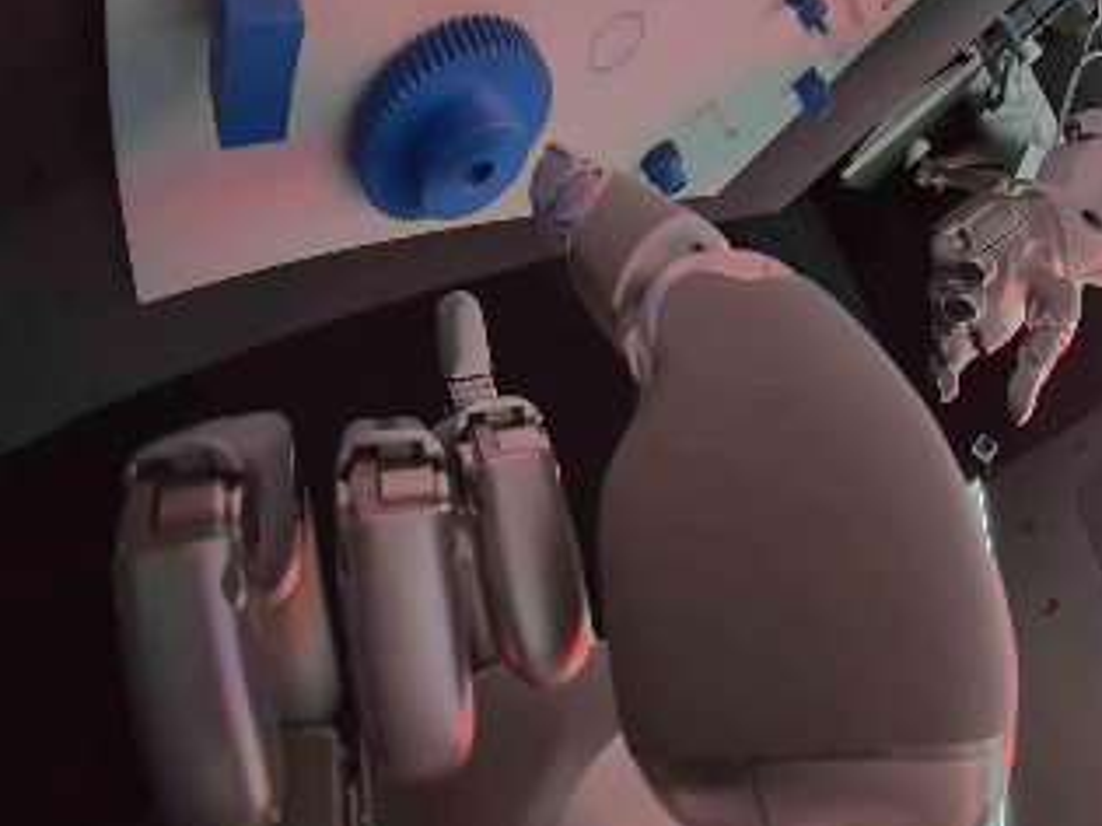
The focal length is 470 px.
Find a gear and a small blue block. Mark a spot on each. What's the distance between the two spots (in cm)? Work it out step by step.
Gear: pixel (453, 117), depth ≈ 10.9 cm
Small blue block: pixel (257, 36), depth ≈ 5.1 cm
Offset in the image plane ≈ 1.8 cm
Depth offset = 10.9 - 5.1 = 5.8 cm
Straight-line distance = sqrt(offset in the image plane^2 + depth offset^2) = sqrt(1.8^2 + 5.8^2) = 6.1 cm
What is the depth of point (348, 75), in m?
0.095
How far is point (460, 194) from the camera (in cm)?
12.9
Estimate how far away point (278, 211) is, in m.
0.114
